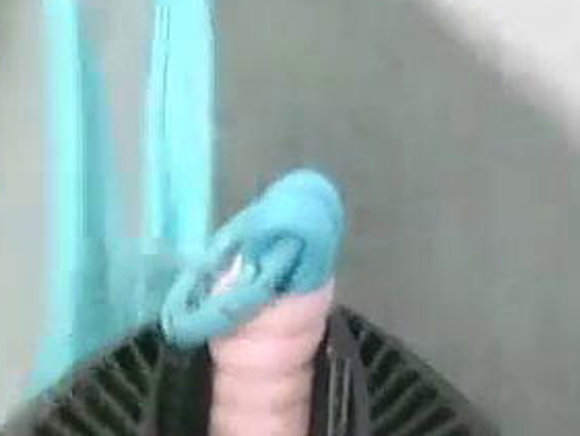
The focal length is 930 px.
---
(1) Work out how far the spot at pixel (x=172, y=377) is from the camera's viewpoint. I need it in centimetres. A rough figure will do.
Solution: 12 centimetres.
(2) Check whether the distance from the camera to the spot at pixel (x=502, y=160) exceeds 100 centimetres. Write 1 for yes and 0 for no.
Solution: 0
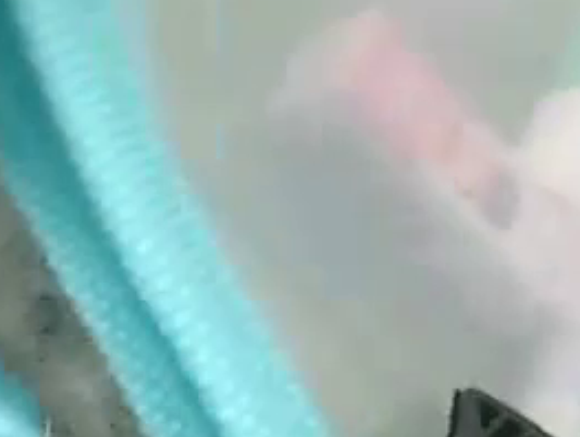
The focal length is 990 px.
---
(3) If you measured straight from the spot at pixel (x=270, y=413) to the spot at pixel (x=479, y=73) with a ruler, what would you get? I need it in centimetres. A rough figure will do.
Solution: 12 centimetres.
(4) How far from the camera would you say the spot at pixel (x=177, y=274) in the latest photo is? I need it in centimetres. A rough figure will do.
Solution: 10 centimetres.
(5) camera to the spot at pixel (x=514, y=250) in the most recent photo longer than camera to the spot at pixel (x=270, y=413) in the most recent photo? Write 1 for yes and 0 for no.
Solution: 1
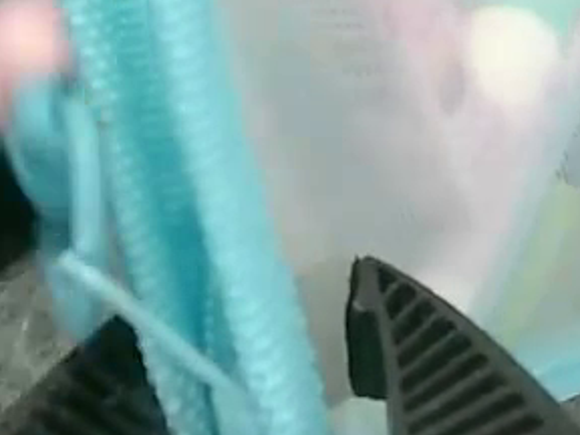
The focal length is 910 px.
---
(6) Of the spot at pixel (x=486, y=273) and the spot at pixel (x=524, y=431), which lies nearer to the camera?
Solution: The spot at pixel (x=524, y=431).
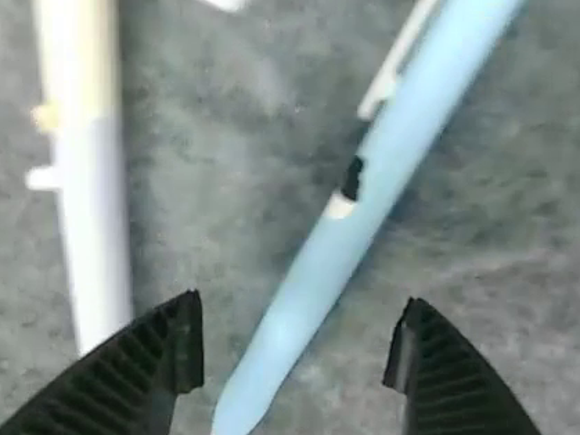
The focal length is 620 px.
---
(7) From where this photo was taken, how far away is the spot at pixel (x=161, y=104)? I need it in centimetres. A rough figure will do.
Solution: 12 centimetres.
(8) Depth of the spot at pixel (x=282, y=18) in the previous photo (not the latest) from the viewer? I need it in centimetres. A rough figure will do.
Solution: 19 centimetres.
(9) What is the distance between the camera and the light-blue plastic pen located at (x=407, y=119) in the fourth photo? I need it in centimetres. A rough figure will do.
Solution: 11 centimetres.
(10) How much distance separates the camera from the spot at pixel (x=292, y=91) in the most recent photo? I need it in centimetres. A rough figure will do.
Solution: 12 centimetres.
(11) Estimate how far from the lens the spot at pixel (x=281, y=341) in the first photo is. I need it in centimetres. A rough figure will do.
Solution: 12 centimetres.
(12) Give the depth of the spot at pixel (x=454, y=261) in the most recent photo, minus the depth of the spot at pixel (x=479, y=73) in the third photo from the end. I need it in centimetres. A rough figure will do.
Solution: -7 centimetres.
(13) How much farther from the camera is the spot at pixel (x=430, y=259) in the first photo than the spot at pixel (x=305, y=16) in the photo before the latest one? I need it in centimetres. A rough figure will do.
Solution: 22 centimetres.
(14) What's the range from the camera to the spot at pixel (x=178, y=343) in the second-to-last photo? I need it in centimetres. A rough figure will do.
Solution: 11 centimetres.
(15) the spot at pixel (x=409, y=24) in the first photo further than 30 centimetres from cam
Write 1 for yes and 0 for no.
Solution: 1
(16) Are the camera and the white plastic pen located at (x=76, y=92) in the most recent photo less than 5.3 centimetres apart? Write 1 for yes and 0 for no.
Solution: 0
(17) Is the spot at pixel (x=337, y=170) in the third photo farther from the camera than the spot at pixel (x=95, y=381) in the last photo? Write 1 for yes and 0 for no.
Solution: 1
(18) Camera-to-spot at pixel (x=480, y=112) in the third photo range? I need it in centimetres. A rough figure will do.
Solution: 22 centimetres.
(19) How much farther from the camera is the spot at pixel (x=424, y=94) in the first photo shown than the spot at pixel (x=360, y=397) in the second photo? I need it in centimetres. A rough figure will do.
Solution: 27 centimetres.
